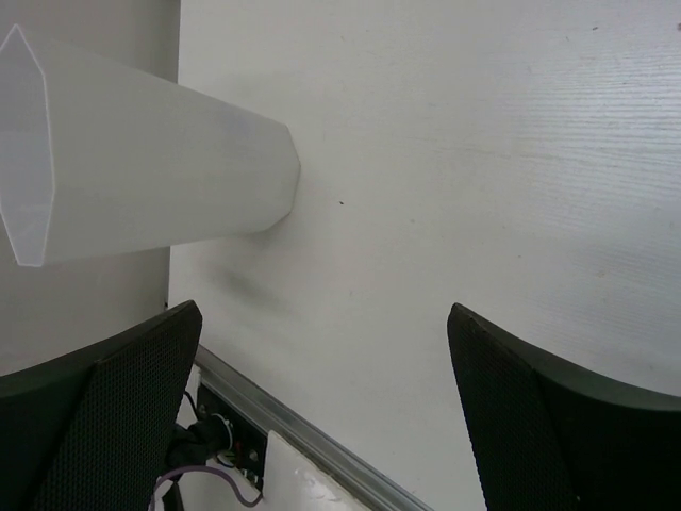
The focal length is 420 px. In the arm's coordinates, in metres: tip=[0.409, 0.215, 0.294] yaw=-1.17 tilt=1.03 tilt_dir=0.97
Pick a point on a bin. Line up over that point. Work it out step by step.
Bin: at (160, 181)
Going straight down, the gripper lands at: (551, 262)
Offset right in the image ≈ -0.293 m
Offset up in the image ≈ 0.071 m
Image right, in the arm's axes = (cos(yaw), sin(yaw)) = (cos(-1.17), sin(-1.17)) = (0.390, -0.921)
Image up, in the arm's axes = (-sin(yaw), cos(yaw)) = (0.921, 0.390)
Move = offset right × image right + offset up × image up = -0.293 × (0.390, -0.921) + 0.071 × (0.921, 0.390) = (-0.049, 0.298) m
Target = tip + move = (0.409, 0.215) + (-0.049, 0.298) = (0.360, 0.513) m
Length of the move = √((-0.049)² + 0.298²) = 0.302 m
Already lined up (within 0.02 m)? 0.302 ≥ 0.02, so no
